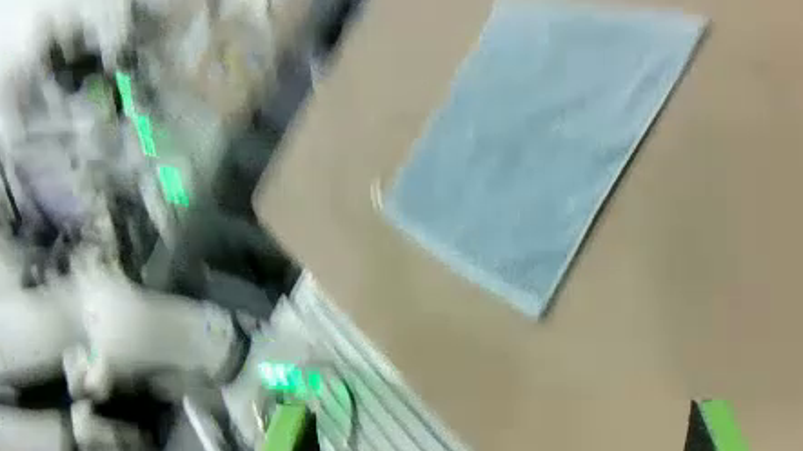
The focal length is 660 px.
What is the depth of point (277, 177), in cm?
113.9
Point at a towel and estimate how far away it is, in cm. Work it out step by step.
Location: (544, 137)
Endpoints: (453, 270), (608, 5)
Size in pixels = √((608 − 453)² + (270 − 5)²) = 307 px
Real size ≈ 34.7 cm
Distance from the camera = focal length × real size / size in pixels = 660 × 34.7 / 307 = 74.6 cm
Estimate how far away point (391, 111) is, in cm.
94.6
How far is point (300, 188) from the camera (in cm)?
105.9
